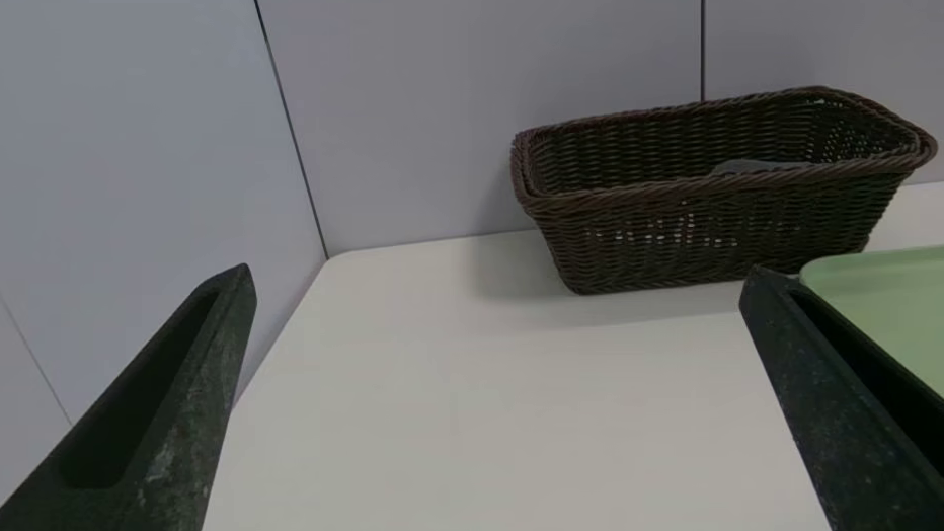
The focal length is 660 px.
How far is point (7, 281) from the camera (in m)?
0.32
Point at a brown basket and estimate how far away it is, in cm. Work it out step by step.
Pixel: (654, 223)
Opposite edges: (531, 217), (926, 162)
Apparent size = √((926 − 531)² + (217 − 162)²) = 399 px
Actual size ≈ 26.6 cm
Depth = focal length × actual size / apparent size = 660 × 26.6 / 399 = 44.0 cm
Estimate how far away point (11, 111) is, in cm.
32.7
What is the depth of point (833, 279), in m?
0.47
